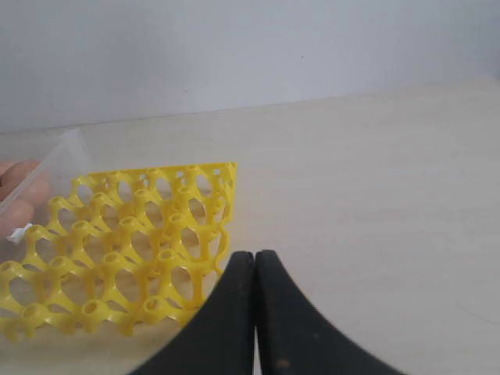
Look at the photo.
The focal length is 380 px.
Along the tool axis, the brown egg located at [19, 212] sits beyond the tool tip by 27.5 centimeters.
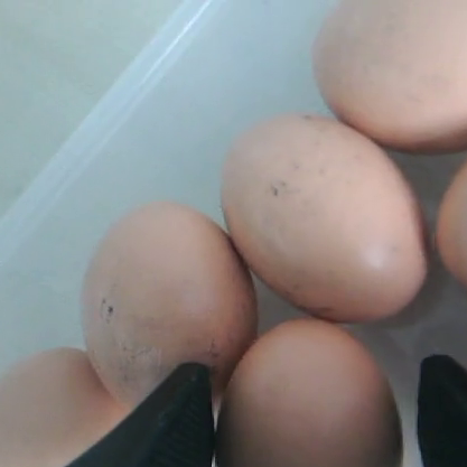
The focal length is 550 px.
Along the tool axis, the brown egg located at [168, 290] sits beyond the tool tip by 1.3 centimeters.
